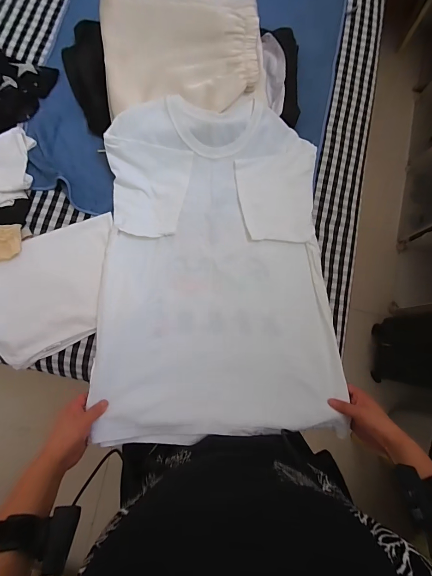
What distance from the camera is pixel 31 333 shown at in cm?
54.7

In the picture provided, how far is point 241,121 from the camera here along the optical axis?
59.6cm

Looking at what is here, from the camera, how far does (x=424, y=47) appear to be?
5.014 ft

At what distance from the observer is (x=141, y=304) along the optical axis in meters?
0.552

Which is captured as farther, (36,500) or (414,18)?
(414,18)

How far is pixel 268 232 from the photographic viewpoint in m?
0.608

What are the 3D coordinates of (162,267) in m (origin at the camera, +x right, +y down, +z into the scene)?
(-0.107, -0.040, 0.574)

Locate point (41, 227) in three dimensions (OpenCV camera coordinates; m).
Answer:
(-0.360, -0.124, 0.601)

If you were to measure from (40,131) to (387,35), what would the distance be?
199.9 cm

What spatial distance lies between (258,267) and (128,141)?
368 millimetres

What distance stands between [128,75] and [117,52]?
0.042m

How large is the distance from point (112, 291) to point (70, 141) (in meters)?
0.356

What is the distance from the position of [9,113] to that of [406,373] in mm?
1541

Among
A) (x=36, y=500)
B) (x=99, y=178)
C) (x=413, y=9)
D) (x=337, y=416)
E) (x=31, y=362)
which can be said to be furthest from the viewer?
(x=413, y=9)

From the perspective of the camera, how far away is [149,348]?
1.805 ft

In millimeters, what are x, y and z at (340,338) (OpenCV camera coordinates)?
(265, 108, 611)

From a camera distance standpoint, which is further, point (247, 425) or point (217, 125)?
point (217, 125)

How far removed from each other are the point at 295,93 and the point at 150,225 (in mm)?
444

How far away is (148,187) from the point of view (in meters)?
0.615

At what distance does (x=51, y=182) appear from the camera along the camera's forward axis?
617mm

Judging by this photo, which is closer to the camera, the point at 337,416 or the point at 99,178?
the point at 337,416

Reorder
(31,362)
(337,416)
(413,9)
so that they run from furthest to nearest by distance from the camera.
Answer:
(413,9)
(31,362)
(337,416)

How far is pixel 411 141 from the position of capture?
1529 millimetres
